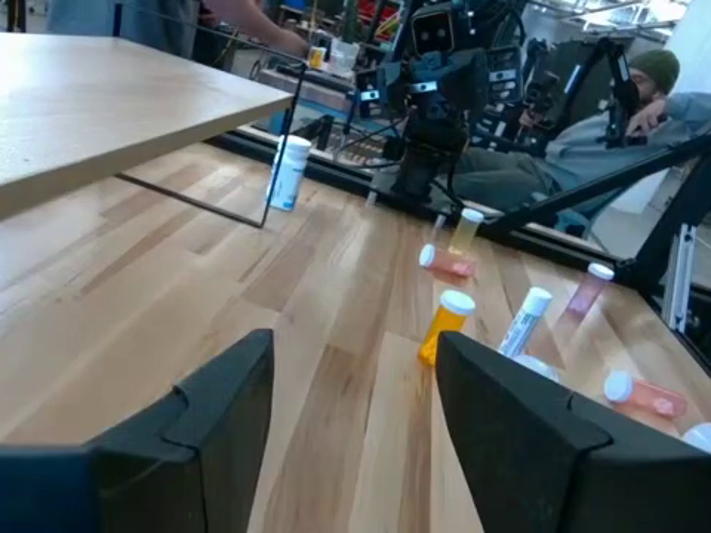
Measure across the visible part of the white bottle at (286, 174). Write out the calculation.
Real span ≈ 9.0 cm
Endpoints: (278, 208), (296, 136)
Apparent span = √((296 − 278)² + (208 − 136)²) = 74 px
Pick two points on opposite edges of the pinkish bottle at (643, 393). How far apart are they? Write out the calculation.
Real span ≈ 7.9 cm
Endpoints: (605, 383), (687, 405)
Apparent span = √((687 − 605)² + (405 − 383)²) = 85 px
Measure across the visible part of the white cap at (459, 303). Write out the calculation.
Real span ≈ 2.7 cm
Endpoints: (441, 294), (473, 310)
Apparent span = √((473 − 441)² + (310 − 294)²) = 36 px
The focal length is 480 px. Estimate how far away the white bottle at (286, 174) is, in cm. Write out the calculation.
Depth = focal length × real span / apparent span = 480 × 9.0 / 74 = 58.4 cm
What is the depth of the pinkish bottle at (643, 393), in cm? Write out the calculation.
Depth = focal length × real span / apparent span = 480 × 7.9 / 85 = 44.6 cm
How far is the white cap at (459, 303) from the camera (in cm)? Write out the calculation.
Depth = focal length × real span / apparent span = 480 × 2.7 / 36 = 36.0 cm
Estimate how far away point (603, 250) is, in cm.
76.2
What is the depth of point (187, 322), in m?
0.358
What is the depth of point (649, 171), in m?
0.641
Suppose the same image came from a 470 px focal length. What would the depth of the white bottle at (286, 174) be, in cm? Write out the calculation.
Depth = focal length × real span / apparent span = 470 × 9.0 / 74 = 57.2 cm
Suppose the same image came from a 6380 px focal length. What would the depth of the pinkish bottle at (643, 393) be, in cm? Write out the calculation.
Depth = focal length × real span / apparent span = 6380 × 7.9 / 85 = 593.0 cm
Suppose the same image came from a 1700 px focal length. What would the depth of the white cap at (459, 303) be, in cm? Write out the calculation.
Depth = focal length × real span / apparent span = 1700 × 2.7 / 36 = 127.5 cm
